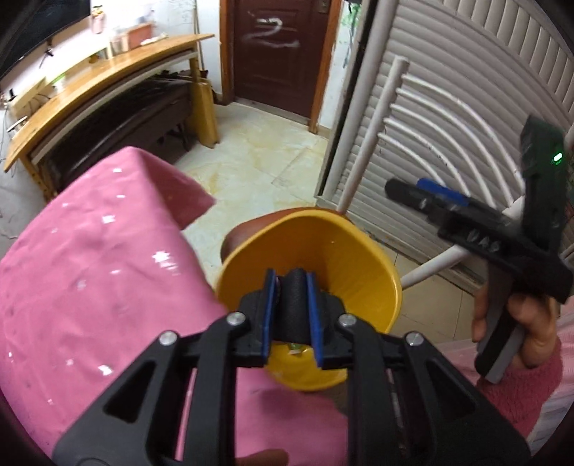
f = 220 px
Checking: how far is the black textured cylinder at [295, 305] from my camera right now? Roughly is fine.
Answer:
107mm
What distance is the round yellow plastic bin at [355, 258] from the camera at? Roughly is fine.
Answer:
333mm
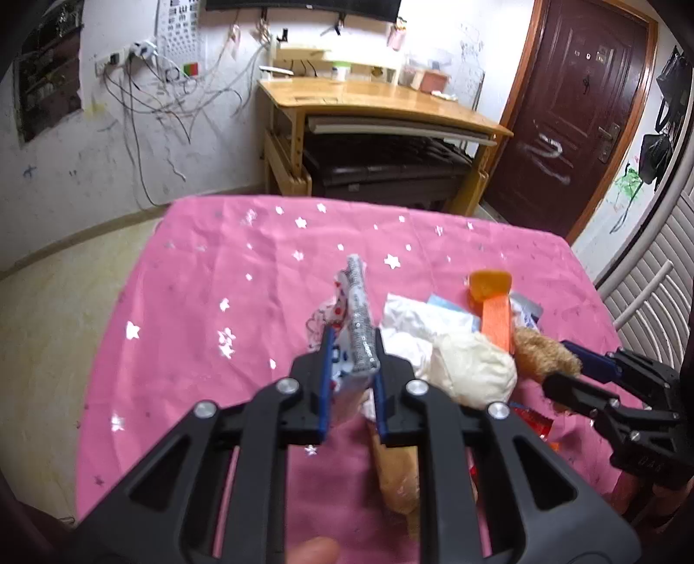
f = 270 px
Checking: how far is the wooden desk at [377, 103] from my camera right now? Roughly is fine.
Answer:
769mm
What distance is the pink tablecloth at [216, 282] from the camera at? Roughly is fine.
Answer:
199mm
